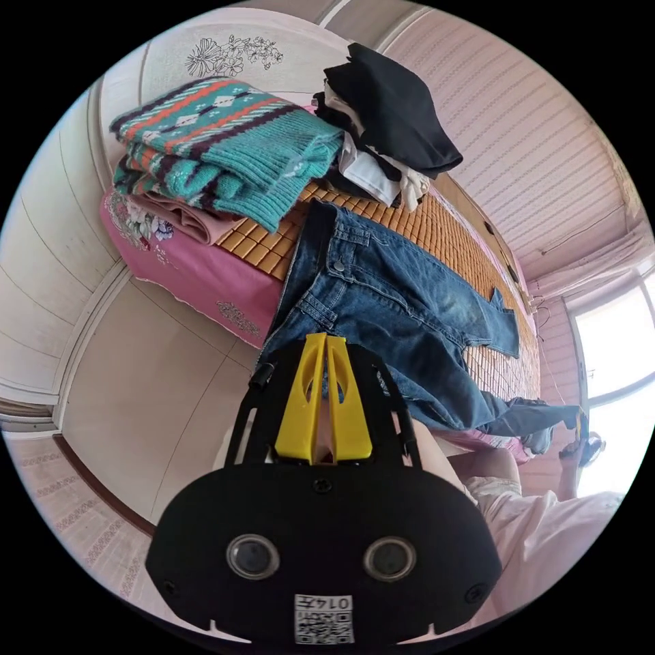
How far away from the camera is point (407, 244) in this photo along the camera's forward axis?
0.525 metres

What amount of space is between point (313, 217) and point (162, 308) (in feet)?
2.962

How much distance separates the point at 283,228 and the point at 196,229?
182 mm

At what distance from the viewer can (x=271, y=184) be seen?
210mm

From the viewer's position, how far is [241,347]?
0.876 meters

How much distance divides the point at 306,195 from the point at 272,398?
1.770 ft

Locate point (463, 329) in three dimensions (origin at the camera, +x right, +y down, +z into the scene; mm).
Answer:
(429, -16, 539)

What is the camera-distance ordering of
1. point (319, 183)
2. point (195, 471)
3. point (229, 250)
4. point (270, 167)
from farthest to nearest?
point (195, 471)
point (319, 183)
point (229, 250)
point (270, 167)

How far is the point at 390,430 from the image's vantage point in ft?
0.219

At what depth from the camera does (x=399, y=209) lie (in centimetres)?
60.8

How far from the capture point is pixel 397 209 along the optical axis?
60.3cm

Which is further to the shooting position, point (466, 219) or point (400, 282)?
point (466, 219)

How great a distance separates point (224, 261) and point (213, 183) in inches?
6.00

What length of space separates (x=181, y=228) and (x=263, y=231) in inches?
6.78

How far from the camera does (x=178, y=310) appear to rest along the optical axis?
0.786 m

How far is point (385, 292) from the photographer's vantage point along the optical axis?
0.398m

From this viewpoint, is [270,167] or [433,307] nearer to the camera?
[270,167]

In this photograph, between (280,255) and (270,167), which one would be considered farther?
(280,255)

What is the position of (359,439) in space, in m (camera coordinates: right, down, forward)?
(0.010, 0.039, 0.064)

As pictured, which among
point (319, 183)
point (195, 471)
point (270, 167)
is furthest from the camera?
point (195, 471)

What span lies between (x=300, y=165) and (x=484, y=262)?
1.200 metres

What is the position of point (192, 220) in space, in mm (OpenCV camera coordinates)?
(-258, -210, 265)

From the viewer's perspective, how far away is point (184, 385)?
72.3cm
